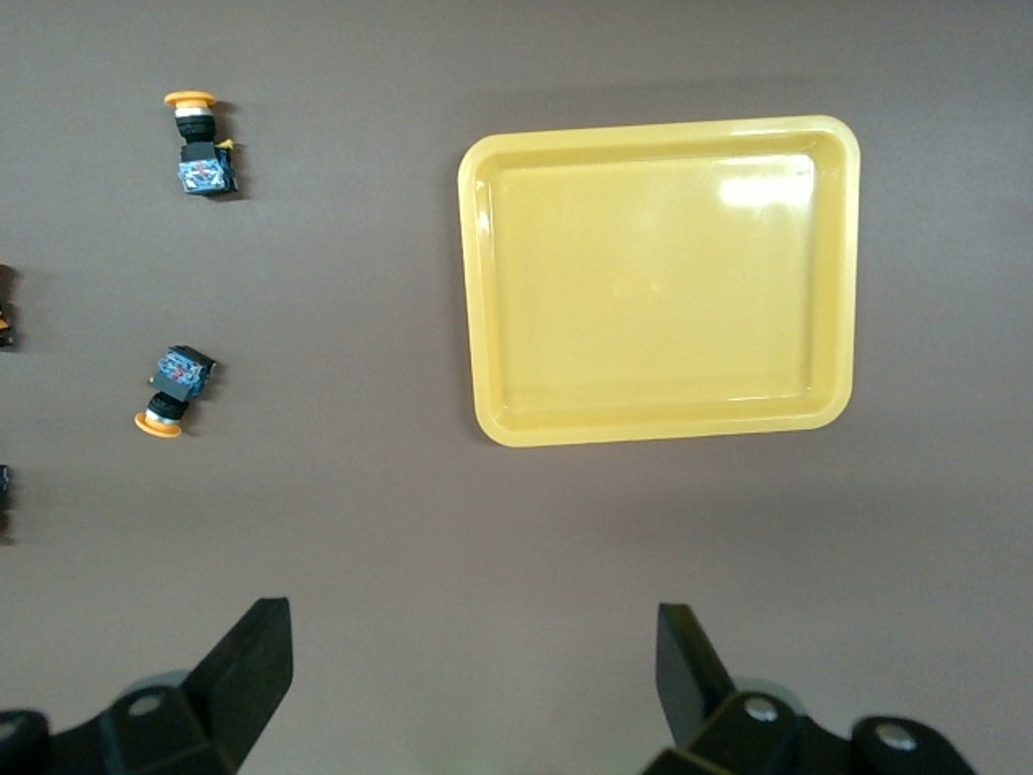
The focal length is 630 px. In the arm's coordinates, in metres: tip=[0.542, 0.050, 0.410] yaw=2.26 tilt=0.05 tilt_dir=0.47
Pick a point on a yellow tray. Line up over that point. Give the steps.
Yellow tray: pixel (662, 273)
Going straight down, the gripper lands at: (509, 380)
Gap right in the picture ~ 0.137 m
Gap up in the picture ~ 0.093 m
Picture right, in the arm's axes = (cos(yaw), sin(yaw)) = (cos(2.26), sin(2.26)) = (-0.636, 0.772)
Picture up, in the arm's axes = (-sin(yaw), cos(yaw)) = (-0.772, -0.636)
Move = gap right * picture right + gap up * picture up = 0.137 * (-0.636, 0.772) + 0.093 * (-0.772, -0.636) = (-0.159, 0.047) m
New position = tip + move = (0.542, 0.050) + (-0.159, 0.047) = (0.383, 0.097) m
Distance to move = sqrt((-0.159)**2 + 0.047**2) = 0.166 m
Lined up before the move (within 0.02 m)? 0.166 >= 0.02, so no
